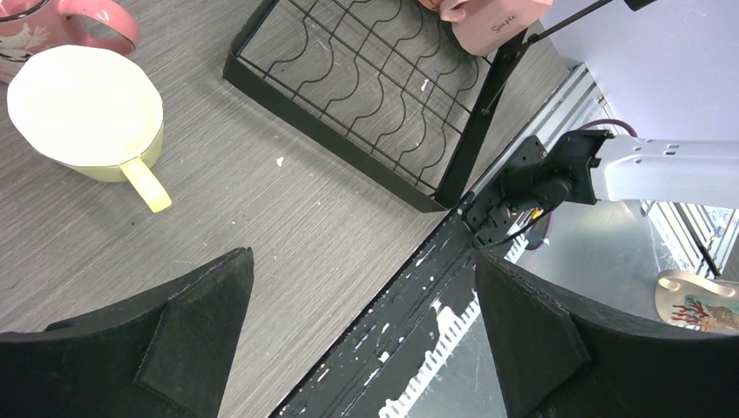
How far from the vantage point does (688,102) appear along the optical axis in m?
0.615

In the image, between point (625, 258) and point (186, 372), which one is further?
point (625, 258)

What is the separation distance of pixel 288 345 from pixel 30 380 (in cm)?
36.9

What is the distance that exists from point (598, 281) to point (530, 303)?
0.653 metres

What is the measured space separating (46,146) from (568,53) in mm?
748

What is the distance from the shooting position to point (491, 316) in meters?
0.128

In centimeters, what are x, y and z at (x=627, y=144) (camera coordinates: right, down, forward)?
(28.4, -7.4, 40.9)

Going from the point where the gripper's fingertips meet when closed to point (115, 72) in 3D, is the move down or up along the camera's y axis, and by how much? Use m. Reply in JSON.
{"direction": "up", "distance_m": 0.113}

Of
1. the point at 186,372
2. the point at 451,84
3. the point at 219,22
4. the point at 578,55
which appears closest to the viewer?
the point at 186,372

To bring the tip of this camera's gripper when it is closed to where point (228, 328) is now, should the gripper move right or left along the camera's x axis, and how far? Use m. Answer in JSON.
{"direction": "left", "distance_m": 0.044}

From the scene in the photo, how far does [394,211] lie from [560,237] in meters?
0.312

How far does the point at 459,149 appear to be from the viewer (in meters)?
0.490

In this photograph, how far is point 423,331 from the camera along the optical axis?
1.557 ft

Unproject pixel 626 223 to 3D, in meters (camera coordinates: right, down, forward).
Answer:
(0.475, 0.022, 0.690)

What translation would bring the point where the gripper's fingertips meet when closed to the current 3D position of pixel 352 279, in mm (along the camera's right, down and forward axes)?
(-17, 61, 291)

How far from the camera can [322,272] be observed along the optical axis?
42.5 cm

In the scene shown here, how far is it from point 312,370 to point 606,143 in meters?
0.417

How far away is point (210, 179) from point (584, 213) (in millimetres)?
588

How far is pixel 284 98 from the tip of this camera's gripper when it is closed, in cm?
24.6

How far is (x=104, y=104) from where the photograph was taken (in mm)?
251

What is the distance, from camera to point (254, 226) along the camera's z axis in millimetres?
395

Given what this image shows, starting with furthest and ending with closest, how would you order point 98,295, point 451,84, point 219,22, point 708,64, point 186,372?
point 708,64 → point 451,84 → point 219,22 → point 98,295 → point 186,372

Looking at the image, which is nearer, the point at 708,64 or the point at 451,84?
the point at 451,84

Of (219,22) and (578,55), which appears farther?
(578,55)

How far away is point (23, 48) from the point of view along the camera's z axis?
10.10 inches

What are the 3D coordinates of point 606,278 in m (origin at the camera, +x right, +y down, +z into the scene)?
(0.412, 0.116, 0.650)

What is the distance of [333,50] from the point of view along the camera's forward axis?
430 mm
